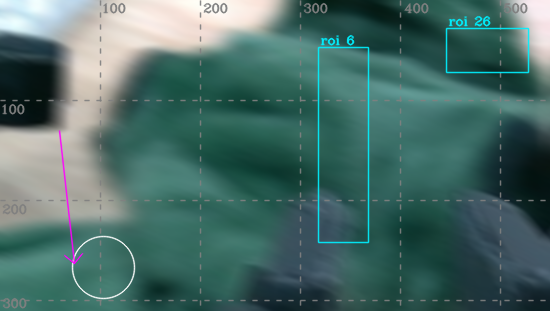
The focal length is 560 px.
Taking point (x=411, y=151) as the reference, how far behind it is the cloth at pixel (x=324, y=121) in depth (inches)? 0.9
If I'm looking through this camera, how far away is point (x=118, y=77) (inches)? 11.8
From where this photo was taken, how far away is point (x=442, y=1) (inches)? 7.7
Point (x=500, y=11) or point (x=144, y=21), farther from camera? point (x=144, y=21)
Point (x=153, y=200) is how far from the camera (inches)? 7.1
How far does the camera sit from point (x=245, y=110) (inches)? 7.4
